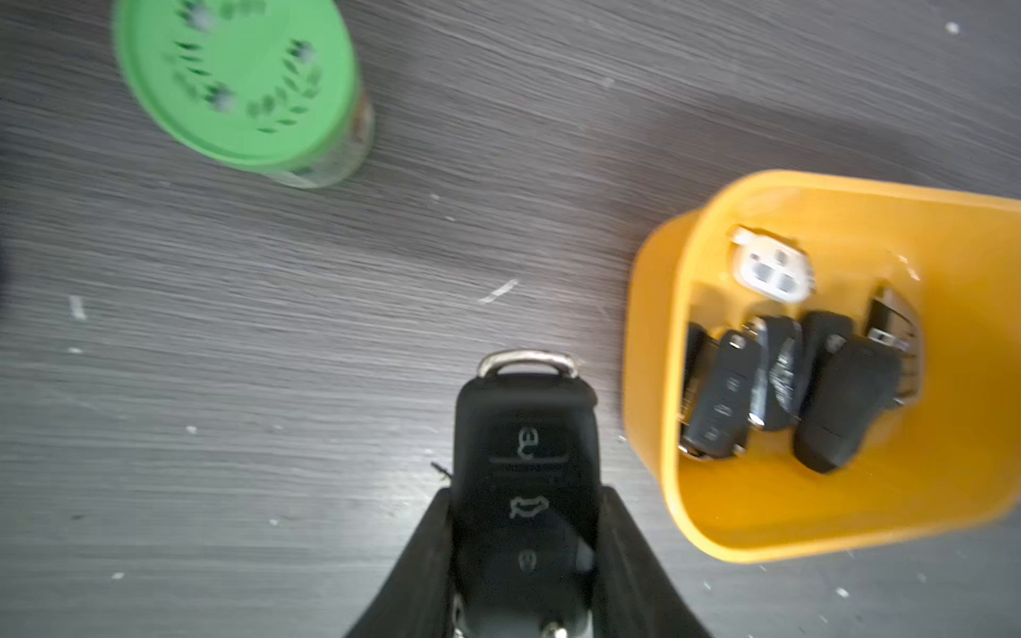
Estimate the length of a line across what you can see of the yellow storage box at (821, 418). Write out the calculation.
True span ≈ 16.4 cm
Edges: (821, 175), (821, 552)
Span in pixels = 552 - 175 = 377 px
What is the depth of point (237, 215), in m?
0.166
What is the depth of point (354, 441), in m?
0.186
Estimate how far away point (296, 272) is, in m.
0.174
